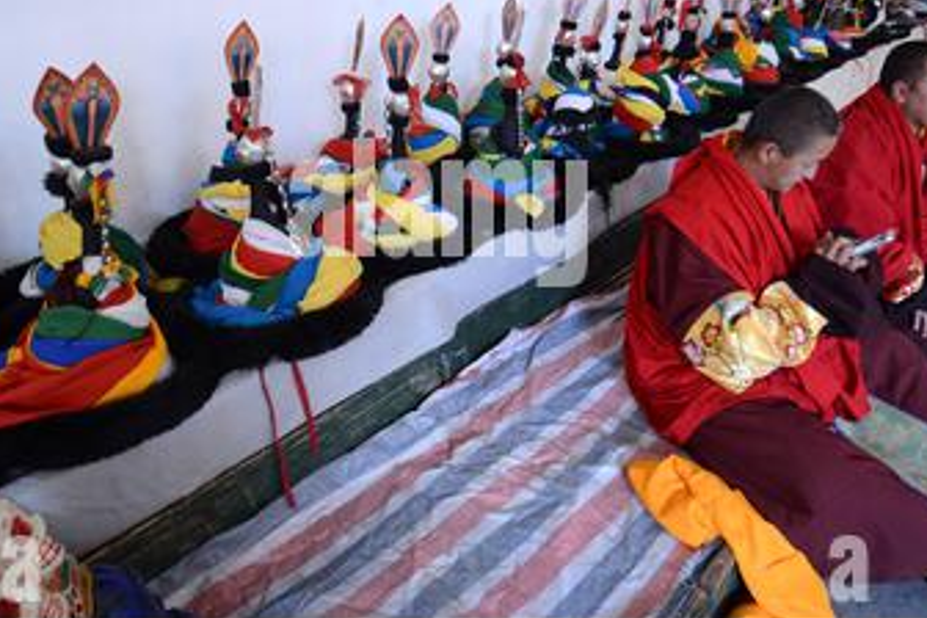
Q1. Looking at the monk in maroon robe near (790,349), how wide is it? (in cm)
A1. 47.6 cm

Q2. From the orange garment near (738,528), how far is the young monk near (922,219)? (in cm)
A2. 108.3 cm

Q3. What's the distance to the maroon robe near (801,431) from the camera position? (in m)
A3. 1.598 m

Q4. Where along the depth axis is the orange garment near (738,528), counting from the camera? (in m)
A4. 1.535 m

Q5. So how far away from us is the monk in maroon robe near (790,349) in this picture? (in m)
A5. 1.603 m

